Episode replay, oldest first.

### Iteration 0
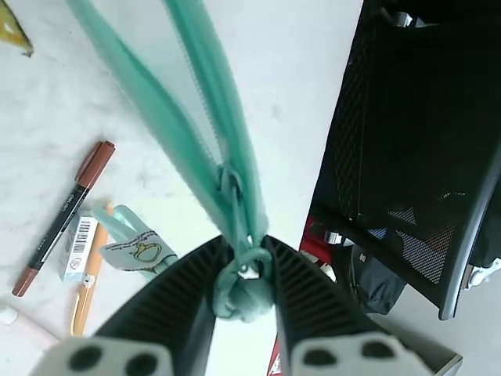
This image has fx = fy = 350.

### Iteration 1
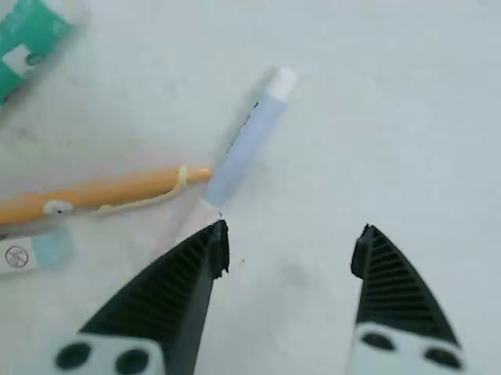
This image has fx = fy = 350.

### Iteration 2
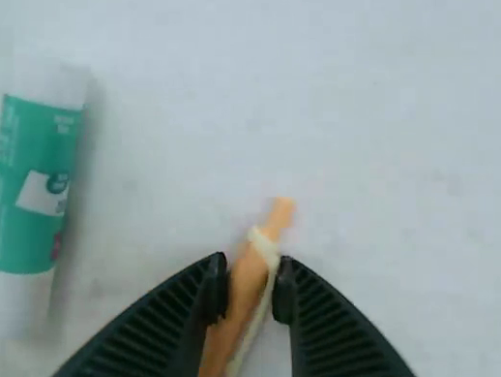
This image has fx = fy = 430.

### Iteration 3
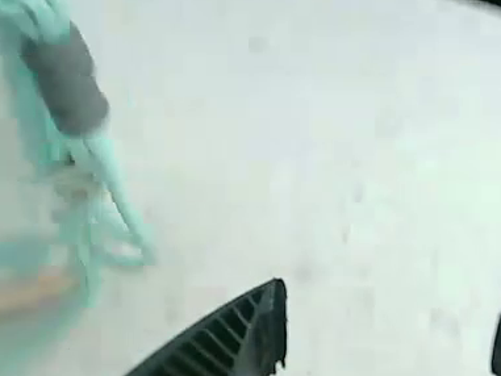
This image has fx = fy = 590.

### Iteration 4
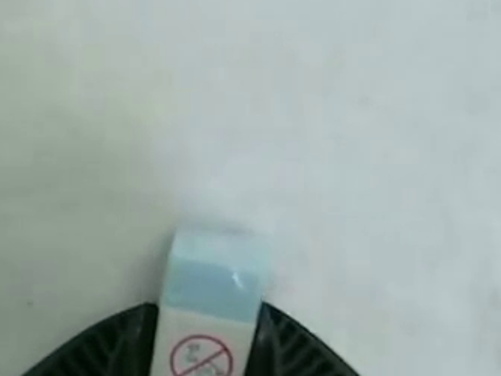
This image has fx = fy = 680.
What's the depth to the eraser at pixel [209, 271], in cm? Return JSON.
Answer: {"answer_cm": 11.9}
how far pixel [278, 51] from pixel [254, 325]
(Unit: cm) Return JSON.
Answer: {"answer_cm": 5.1}
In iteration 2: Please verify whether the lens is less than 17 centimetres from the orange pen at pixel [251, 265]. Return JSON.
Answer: {"answer": true}
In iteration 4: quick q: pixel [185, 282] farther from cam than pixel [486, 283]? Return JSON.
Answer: {"answer": false}
